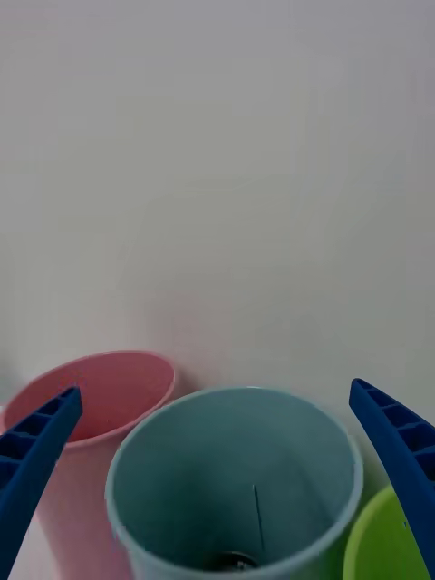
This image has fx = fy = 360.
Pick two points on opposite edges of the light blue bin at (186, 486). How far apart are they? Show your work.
Real size ≈ 15.3 cm
Edges: (107, 483), (362, 483)
Size in pixels = 362 − 107 = 255 px
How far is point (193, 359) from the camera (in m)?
0.390
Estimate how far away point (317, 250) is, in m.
0.263
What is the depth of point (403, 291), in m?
0.232
